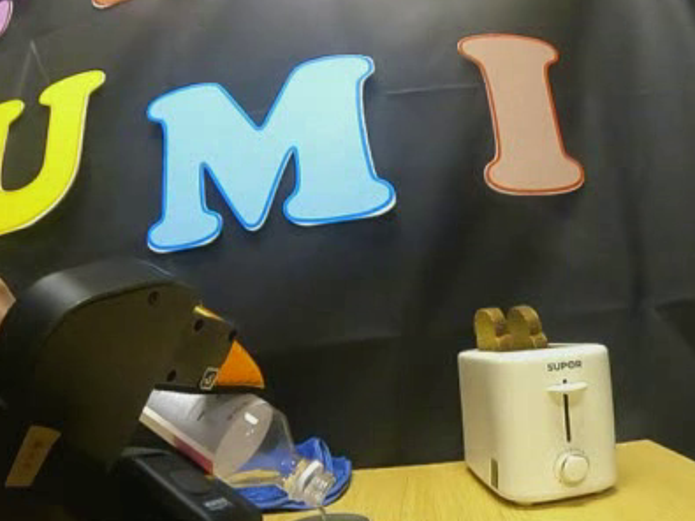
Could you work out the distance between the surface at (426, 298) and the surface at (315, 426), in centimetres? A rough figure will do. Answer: Roughly 25cm in a straight line.
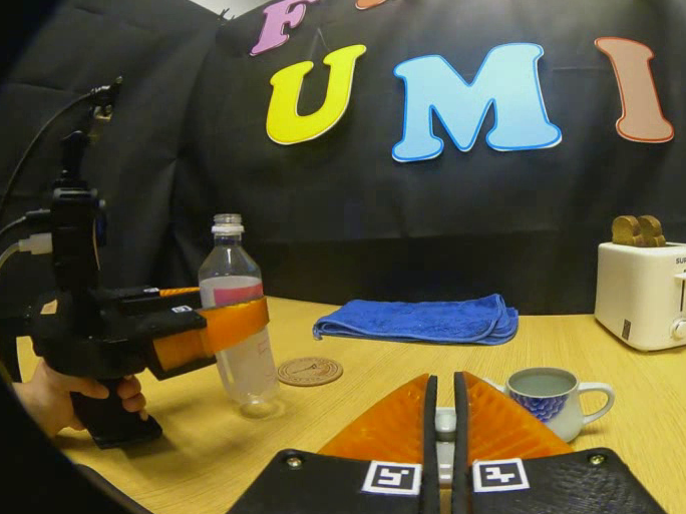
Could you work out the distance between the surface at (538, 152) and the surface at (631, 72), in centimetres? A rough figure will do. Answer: Roughly 35cm in a straight line.
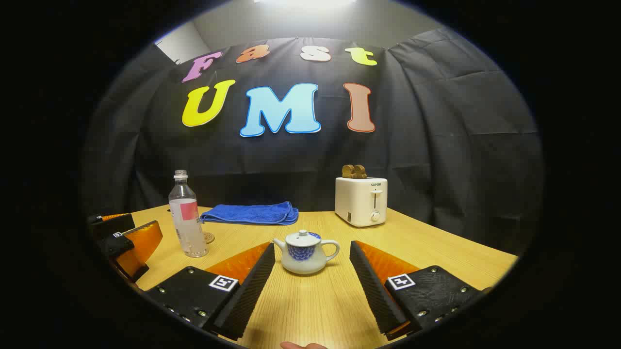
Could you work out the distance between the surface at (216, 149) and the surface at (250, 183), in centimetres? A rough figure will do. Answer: Roughly 25cm in a straight line.
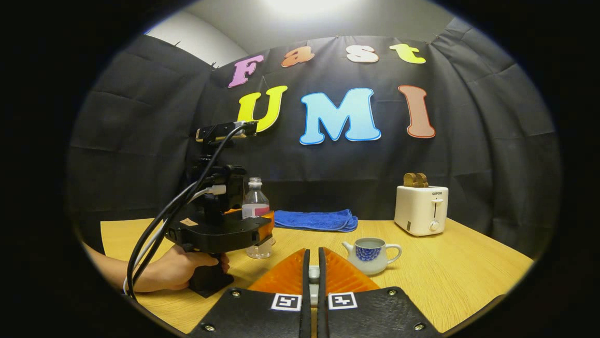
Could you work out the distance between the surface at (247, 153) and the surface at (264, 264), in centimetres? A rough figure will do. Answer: Roughly 66cm in a straight line.
